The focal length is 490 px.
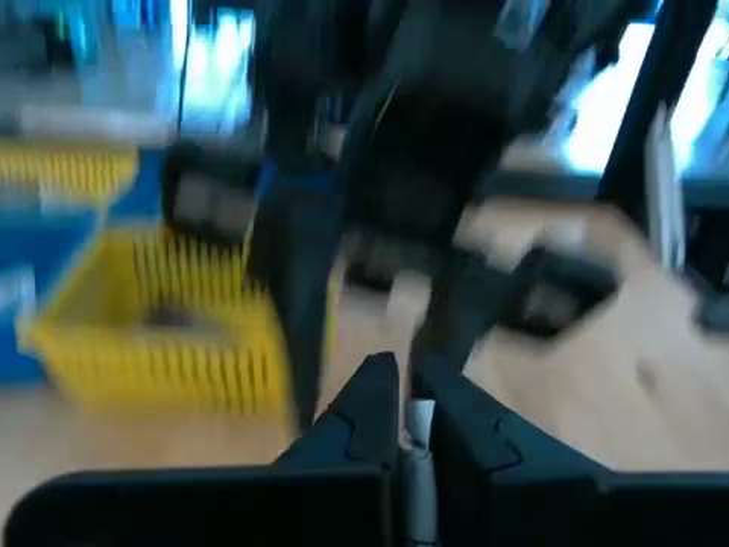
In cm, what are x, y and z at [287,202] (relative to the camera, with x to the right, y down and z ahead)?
(-2.8, -2.5, 17.6)

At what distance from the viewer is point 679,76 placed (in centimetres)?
45.4

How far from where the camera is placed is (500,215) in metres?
0.51

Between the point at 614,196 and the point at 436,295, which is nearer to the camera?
the point at 436,295

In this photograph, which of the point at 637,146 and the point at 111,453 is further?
the point at 637,146

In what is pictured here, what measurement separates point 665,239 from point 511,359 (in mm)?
242

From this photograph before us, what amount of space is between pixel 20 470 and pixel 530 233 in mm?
433

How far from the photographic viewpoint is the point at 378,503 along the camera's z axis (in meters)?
0.04

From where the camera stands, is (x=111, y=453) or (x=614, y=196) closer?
(x=111, y=453)

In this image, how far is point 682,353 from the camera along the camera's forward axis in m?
0.34

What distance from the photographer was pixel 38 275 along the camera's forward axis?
336 millimetres

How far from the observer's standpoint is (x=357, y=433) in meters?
0.07

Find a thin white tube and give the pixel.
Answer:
(421,433)

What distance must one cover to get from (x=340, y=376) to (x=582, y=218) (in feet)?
1.14

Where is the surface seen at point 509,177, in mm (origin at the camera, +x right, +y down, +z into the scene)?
(161, -107, 552)

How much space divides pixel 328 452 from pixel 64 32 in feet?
16.53

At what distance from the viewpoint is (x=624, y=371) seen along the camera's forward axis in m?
0.32

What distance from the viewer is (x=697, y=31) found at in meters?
0.44
